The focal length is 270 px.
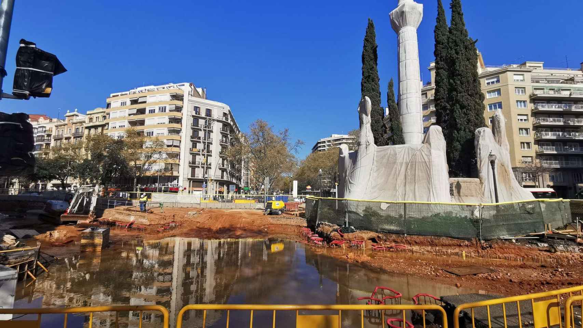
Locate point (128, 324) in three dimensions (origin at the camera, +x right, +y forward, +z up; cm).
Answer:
(-350, 574, -345)

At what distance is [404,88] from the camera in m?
20.6

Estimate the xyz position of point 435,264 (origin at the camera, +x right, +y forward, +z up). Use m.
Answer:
(5.87, 10.93, -4.12)

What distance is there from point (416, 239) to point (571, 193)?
44052 mm

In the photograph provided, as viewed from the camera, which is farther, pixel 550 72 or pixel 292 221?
pixel 550 72

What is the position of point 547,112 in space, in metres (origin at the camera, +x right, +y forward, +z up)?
(39.55, 41.44, 8.01)

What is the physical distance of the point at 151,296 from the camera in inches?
282

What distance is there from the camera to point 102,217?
2323 centimetres

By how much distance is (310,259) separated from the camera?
37.8 feet

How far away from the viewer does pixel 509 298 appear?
3355 mm

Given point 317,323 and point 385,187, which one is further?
point 385,187

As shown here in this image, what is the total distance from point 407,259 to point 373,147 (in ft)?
26.6

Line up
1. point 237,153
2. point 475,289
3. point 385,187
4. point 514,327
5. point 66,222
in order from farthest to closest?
point 237,153, point 66,222, point 385,187, point 475,289, point 514,327

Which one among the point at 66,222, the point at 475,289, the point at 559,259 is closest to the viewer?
the point at 475,289

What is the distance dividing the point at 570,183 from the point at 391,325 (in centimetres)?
5277

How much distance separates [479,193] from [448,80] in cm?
1231

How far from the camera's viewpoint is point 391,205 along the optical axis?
45.2ft

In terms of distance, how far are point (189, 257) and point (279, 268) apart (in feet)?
14.1

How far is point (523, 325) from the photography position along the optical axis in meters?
4.28

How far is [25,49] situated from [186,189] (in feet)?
152

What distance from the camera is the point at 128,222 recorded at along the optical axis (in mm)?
21781

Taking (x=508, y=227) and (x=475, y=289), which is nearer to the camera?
(x=475, y=289)

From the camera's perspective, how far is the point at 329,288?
8.02 m
